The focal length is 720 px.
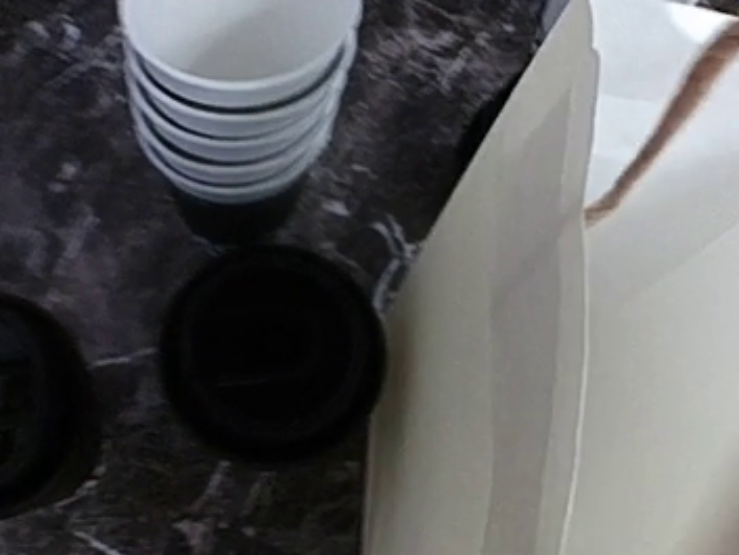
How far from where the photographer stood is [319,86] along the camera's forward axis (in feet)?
0.844

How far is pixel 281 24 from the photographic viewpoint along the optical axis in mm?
275

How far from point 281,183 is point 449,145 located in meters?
0.175

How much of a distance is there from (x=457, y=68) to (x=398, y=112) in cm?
5.8

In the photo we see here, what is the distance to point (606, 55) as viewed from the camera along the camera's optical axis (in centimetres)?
16.0

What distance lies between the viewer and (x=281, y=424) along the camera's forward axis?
0.253 metres

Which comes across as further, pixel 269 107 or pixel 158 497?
pixel 158 497

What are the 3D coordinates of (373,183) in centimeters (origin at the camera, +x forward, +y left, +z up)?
(43.1, -0.2, 5.7)

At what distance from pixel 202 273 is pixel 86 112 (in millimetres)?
212

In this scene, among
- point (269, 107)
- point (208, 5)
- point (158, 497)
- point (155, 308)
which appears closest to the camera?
point (269, 107)

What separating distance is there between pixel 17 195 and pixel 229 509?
0.221 metres

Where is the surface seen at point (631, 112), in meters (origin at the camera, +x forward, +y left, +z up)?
(0.179, -0.069, 0.044)

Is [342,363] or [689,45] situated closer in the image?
[689,45]

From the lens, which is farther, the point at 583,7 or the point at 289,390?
the point at 289,390

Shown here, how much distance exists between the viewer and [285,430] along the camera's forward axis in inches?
9.93

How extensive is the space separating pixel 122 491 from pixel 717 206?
30.6cm

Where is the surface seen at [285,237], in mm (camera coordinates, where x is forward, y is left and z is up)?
(411, 48, 23)

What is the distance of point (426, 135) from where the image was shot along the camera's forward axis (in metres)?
0.449

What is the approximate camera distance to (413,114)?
1.486 feet

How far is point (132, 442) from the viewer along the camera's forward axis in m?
0.357

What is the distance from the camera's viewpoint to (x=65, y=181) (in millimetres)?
403

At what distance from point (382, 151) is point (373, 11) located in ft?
0.381

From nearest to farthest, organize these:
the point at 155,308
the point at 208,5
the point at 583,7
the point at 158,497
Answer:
the point at 583,7
the point at 208,5
the point at 158,497
the point at 155,308
